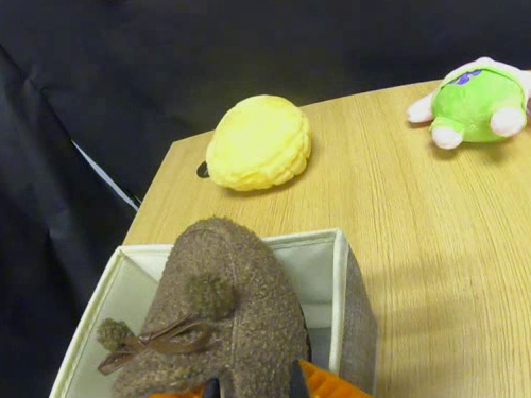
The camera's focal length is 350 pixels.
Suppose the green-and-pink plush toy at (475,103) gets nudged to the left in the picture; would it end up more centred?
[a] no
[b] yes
[b]
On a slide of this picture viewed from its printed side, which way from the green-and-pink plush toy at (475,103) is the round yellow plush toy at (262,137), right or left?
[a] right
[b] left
[b]
